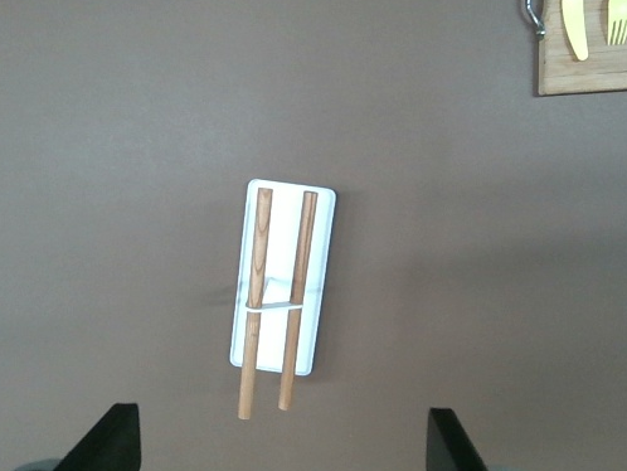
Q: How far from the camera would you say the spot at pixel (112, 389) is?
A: 641 millimetres
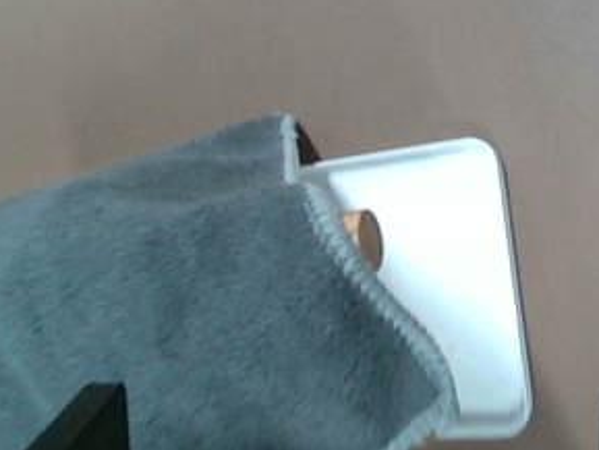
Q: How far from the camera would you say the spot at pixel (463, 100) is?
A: 296 millimetres
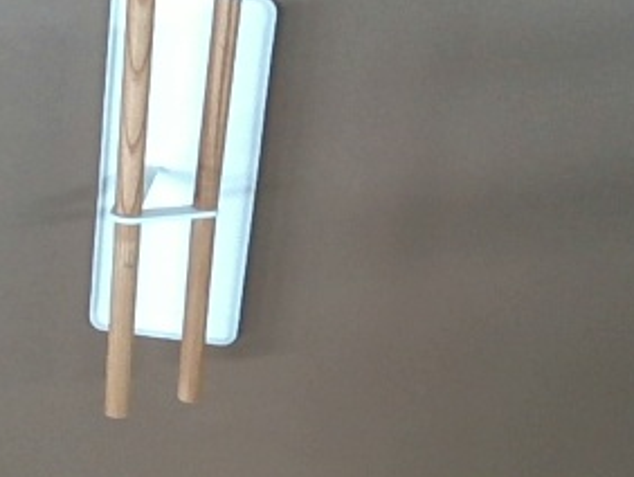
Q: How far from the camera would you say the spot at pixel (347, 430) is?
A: 649 millimetres
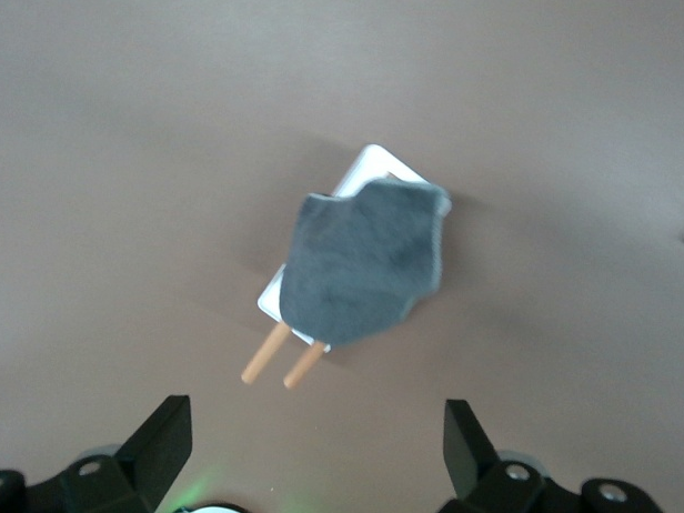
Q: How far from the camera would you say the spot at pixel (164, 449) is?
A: 132 millimetres
